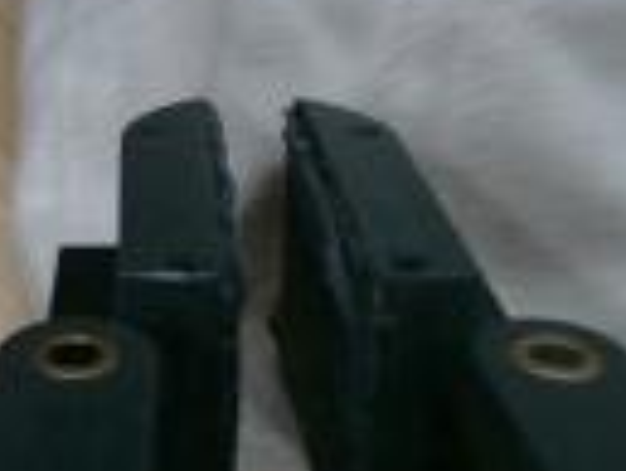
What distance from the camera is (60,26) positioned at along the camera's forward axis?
0.156 m

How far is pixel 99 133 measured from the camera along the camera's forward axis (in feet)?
0.458

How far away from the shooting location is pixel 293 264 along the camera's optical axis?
0.097 metres

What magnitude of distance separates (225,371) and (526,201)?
0.174 feet

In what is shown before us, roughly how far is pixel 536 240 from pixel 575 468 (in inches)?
2.17

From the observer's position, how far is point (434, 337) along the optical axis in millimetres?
78

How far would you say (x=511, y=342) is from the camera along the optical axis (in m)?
0.076

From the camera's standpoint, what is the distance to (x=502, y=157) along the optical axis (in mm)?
120

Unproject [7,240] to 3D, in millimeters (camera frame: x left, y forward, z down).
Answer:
(49, 164, 1)

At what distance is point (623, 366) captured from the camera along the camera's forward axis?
7.5 centimetres

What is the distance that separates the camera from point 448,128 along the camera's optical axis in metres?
0.113

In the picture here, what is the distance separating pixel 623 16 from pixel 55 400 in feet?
0.260

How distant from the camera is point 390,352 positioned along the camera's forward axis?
0.255 ft

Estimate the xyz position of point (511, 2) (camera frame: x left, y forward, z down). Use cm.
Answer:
(-2.1, 11.6, -2.5)

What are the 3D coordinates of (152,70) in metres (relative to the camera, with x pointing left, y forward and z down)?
(0.021, 0.133, -0.021)
